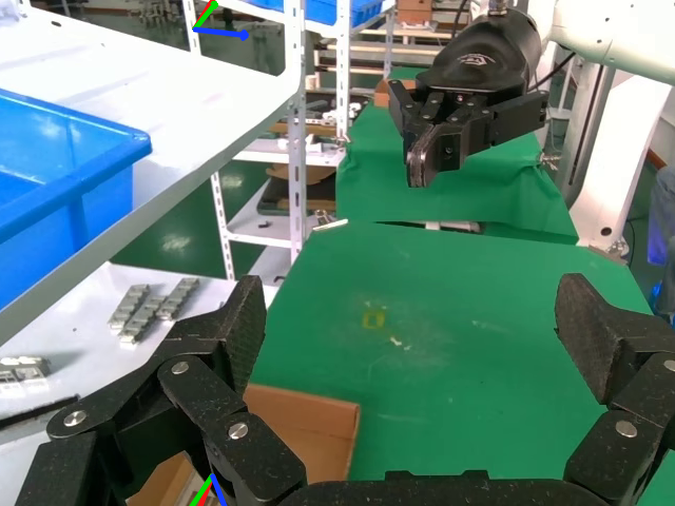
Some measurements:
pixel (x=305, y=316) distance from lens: 70.4 centimeters
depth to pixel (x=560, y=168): 195.6 centimeters
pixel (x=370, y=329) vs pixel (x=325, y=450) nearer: Pixel (x=325, y=450)
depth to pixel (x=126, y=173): 36.8 centimeters
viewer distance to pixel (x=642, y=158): 169.8 centimeters
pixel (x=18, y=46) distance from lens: 71.2 centimeters
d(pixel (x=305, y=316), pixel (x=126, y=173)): 38.9 centimeters
